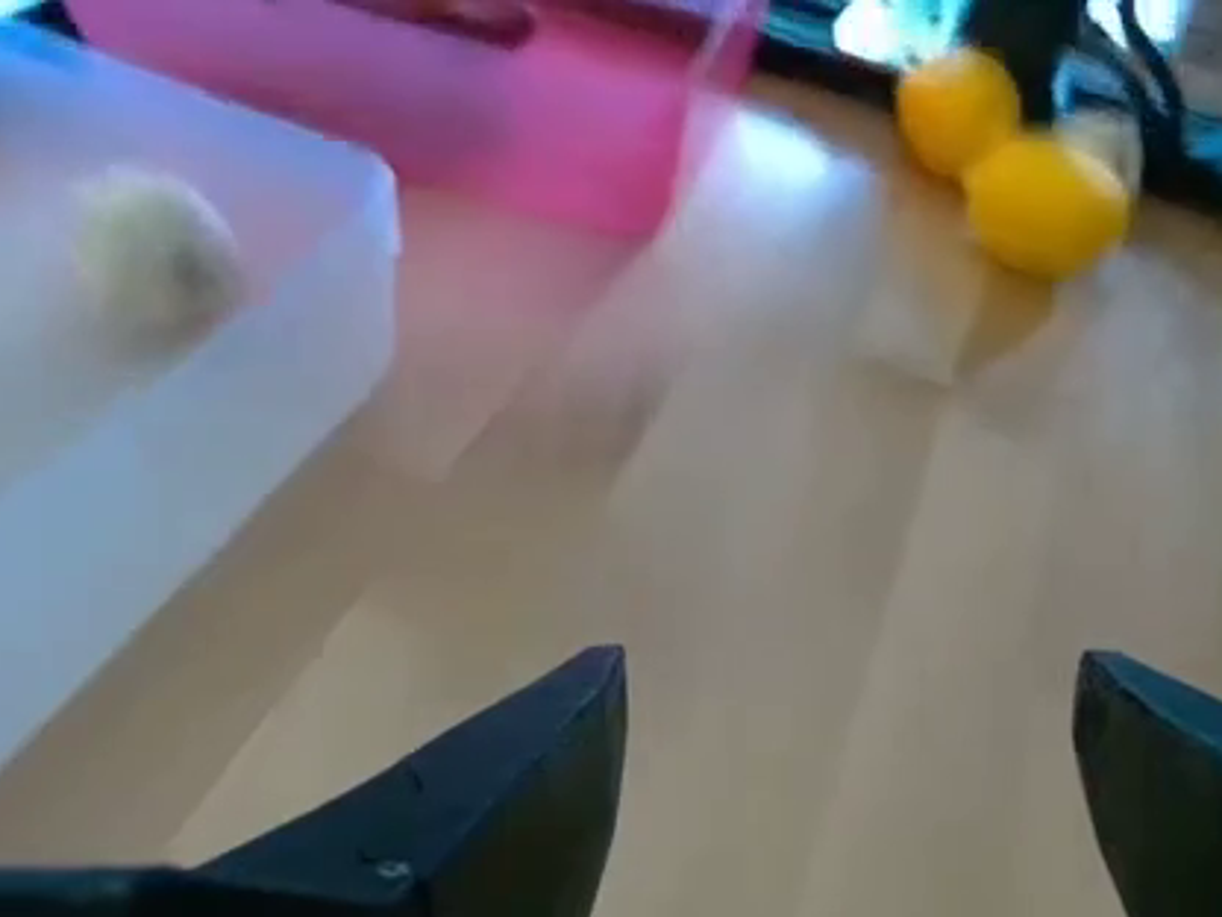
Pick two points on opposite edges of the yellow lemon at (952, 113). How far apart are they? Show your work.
Real size: about 5.0 cm
Edges: (906, 137), (1011, 84)
Apparent size = sqrt((1011 - 906)^2 + (137 - 84)^2) = 118 px
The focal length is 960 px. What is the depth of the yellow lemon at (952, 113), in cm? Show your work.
Distance = focal length * real size / apparent size = 960 * 5.0 / 118 = 40.7 cm
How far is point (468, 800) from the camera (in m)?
0.07
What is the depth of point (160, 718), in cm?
23.1
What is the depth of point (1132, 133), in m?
0.41
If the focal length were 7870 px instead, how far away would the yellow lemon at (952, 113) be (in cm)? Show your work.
Distance = focal length * real size / apparent size = 7870 * 5.0 / 118 = 333.5 cm
